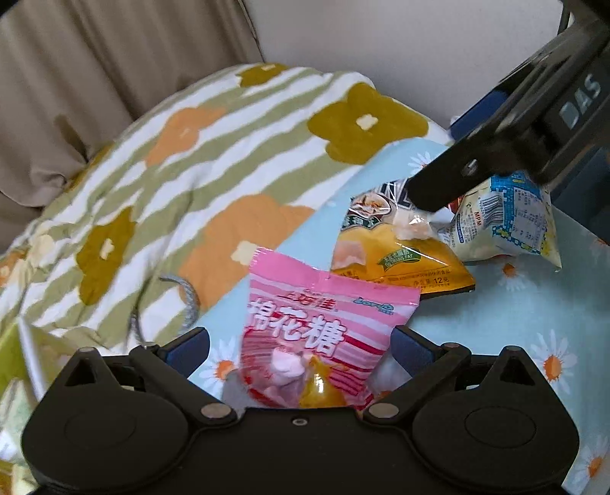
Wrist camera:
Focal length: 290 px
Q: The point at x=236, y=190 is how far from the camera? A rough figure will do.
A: I'd say 58 centimeters.
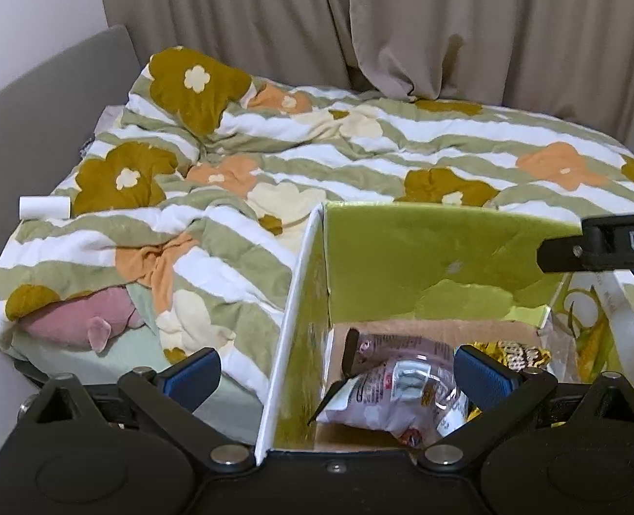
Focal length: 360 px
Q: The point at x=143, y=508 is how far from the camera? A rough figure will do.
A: I'd say 4 centimeters.
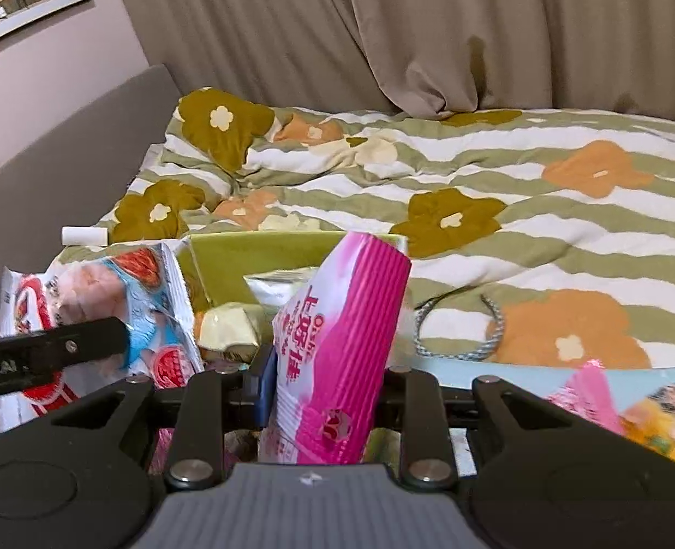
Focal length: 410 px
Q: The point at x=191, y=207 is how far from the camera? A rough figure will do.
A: I'd say 103 centimeters.
